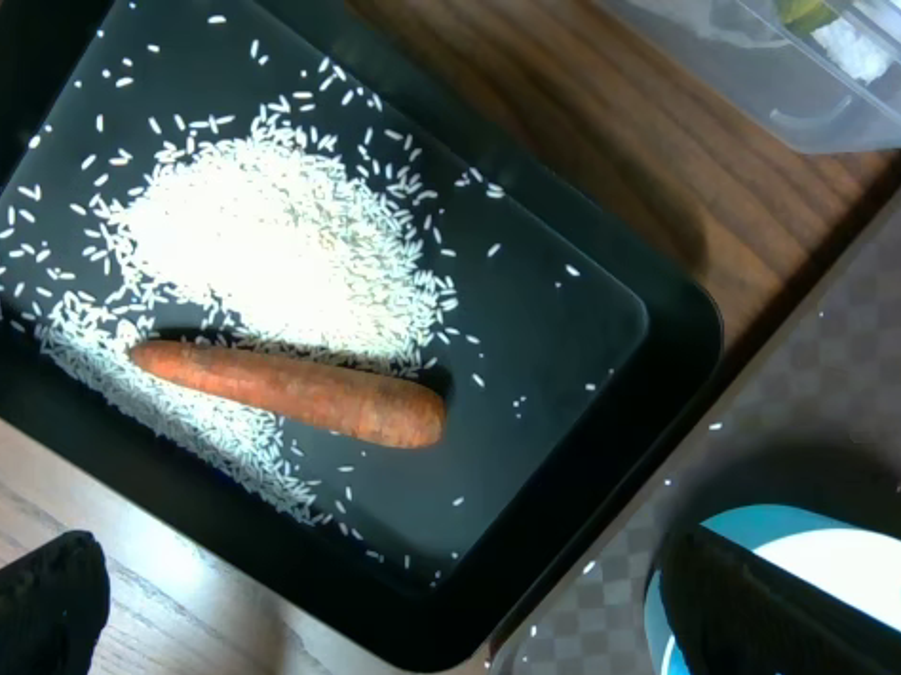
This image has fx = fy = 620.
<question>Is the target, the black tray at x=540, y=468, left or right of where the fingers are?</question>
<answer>Right.</answer>
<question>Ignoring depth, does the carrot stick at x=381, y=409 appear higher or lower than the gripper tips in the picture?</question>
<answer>Higher.</answer>
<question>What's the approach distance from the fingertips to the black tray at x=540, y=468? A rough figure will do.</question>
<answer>15 cm.</answer>
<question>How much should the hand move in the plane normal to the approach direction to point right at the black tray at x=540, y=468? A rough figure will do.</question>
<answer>Right 7 cm, then down 10 cm.</answer>
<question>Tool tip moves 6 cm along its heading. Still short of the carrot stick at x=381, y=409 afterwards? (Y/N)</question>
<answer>Y.</answer>
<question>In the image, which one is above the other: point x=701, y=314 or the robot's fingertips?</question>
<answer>Point x=701, y=314.</answer>
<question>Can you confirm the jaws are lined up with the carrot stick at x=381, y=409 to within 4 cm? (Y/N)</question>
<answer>N.</answer>
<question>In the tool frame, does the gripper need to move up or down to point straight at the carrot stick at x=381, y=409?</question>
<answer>Down.</answer>
